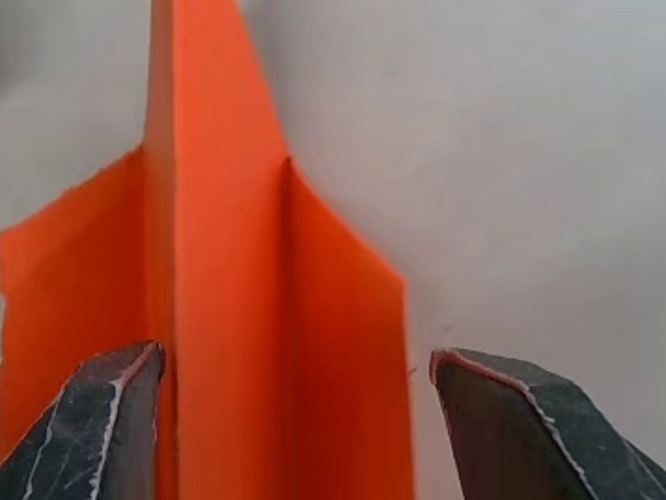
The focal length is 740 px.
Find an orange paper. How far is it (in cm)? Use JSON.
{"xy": [196, 245], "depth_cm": 9.9}
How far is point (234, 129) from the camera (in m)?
0.112
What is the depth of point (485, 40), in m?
0.140
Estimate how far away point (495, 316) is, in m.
0.128
